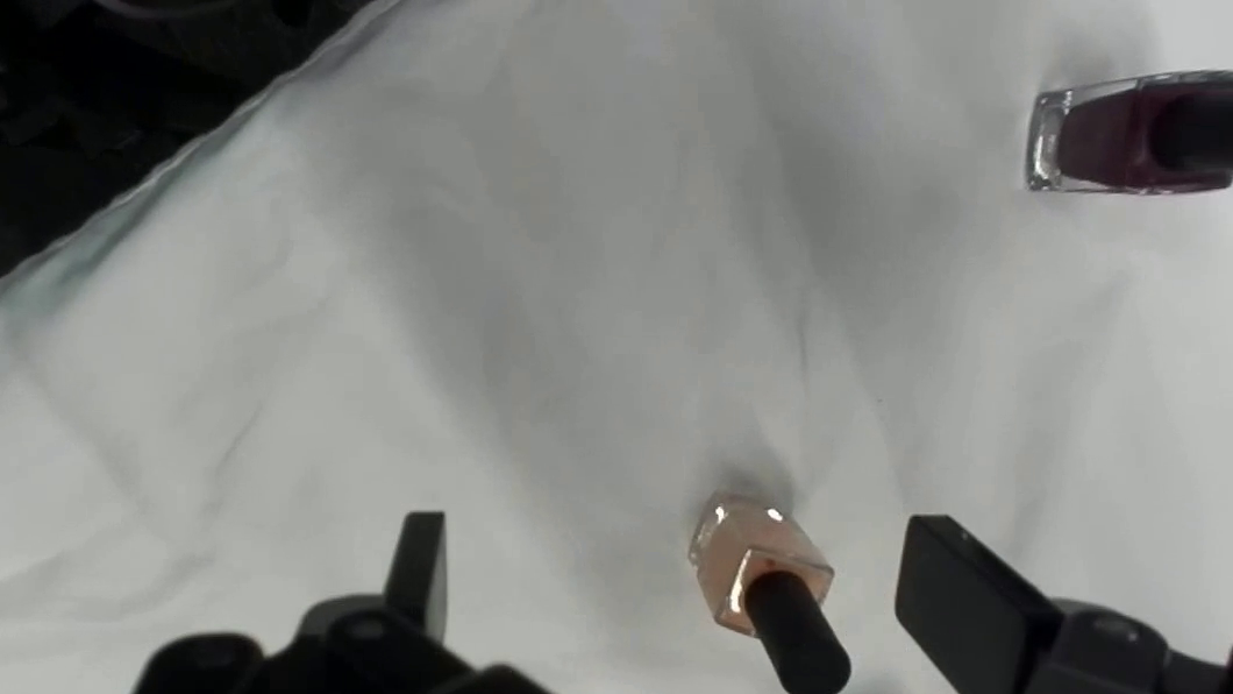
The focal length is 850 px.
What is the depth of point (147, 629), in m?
0.294
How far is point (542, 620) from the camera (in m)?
0.292
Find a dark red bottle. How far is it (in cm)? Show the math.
Location: (1117, 139)
Edge pixels: (1141, 77), (1141, 193)
Span in the image = 193 − 77 = 116 px
Real span ≈ 2.8 cm
Distance = focal length × real span ÷ span in the image = 850 × 2.8 ÷ 116 = 20.5 cm
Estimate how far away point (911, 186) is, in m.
0.246
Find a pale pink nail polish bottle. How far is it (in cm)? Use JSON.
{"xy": [762, 559], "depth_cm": 24.3}
